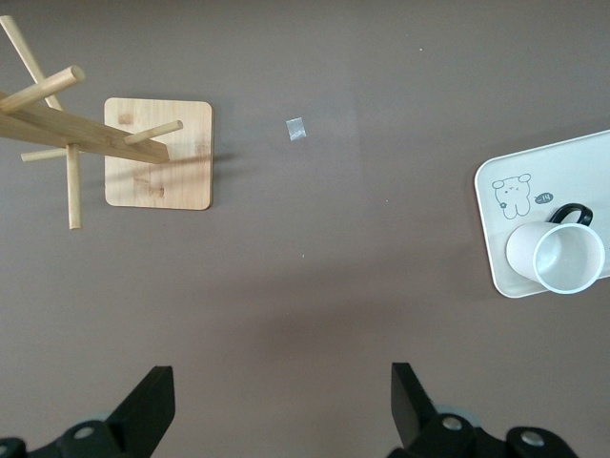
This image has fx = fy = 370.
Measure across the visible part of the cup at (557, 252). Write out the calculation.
Physical size ≈ 10.4 cm
Opposite edges: (543, 221), (576, 292)
Size in pixels = √((576 - 543)² + (292 - 221)²) = 78 px
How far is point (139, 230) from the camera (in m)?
0.568
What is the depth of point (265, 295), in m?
0.576
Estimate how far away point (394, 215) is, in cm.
56.3
